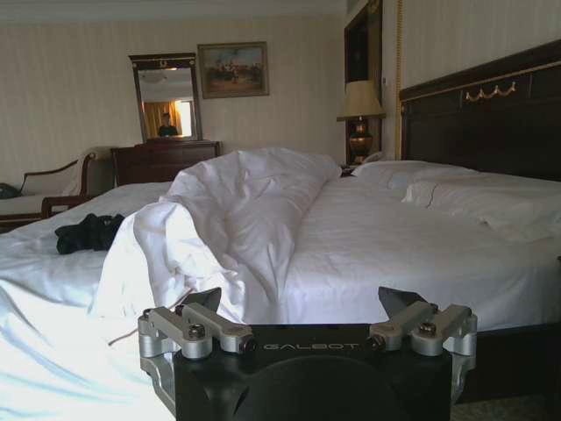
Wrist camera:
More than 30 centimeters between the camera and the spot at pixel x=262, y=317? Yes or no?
yes

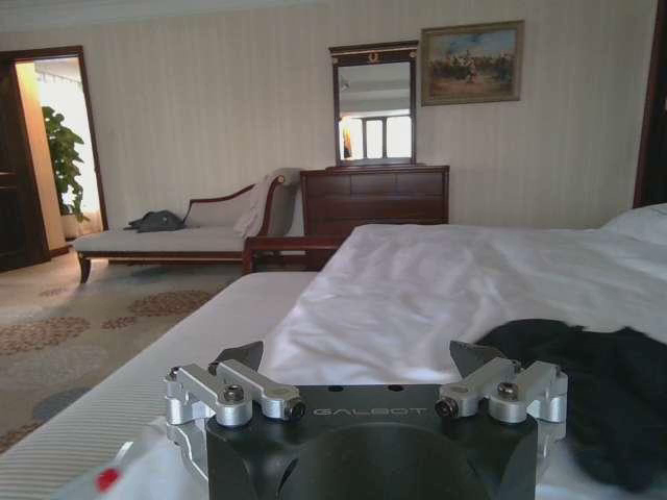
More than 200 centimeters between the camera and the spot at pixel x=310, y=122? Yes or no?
yes

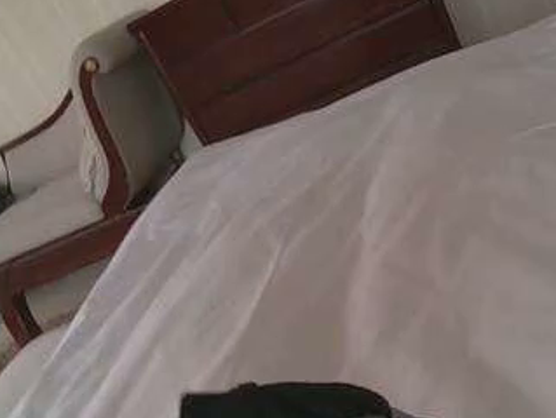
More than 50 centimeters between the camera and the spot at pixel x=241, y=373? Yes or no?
yes

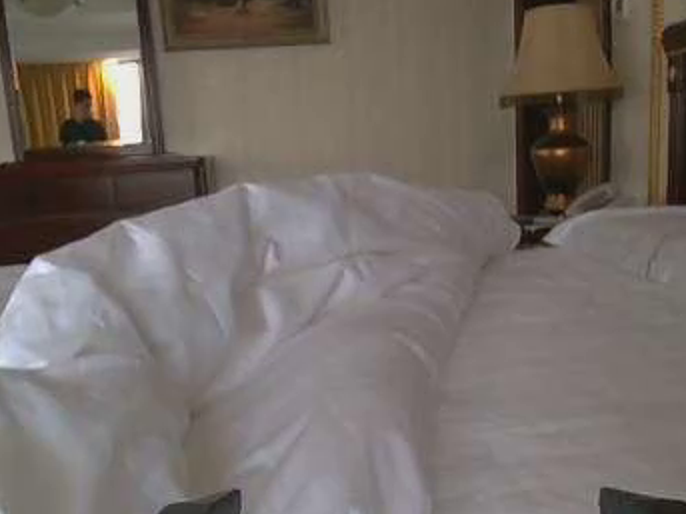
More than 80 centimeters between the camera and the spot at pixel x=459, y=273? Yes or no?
yes

